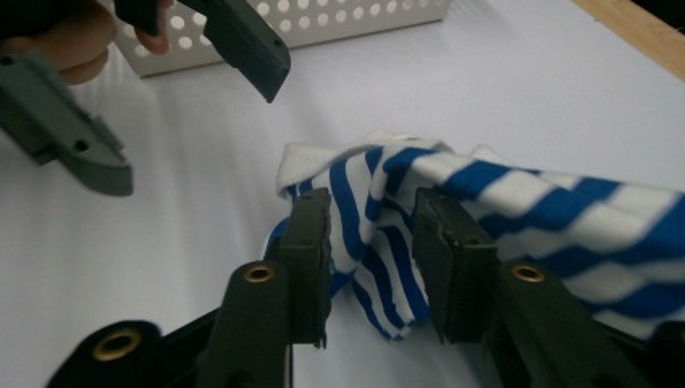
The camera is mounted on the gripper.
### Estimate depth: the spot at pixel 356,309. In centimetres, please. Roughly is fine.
About 18 cm.

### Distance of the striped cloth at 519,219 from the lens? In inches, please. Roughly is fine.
That's 3 in.

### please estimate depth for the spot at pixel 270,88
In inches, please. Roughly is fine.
About 6 in from the camera.

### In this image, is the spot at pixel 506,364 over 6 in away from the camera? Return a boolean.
False

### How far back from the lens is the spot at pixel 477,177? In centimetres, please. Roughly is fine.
Maybe 9 cm.

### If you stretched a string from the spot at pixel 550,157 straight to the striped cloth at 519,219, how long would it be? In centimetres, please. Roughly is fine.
18 cm or so.

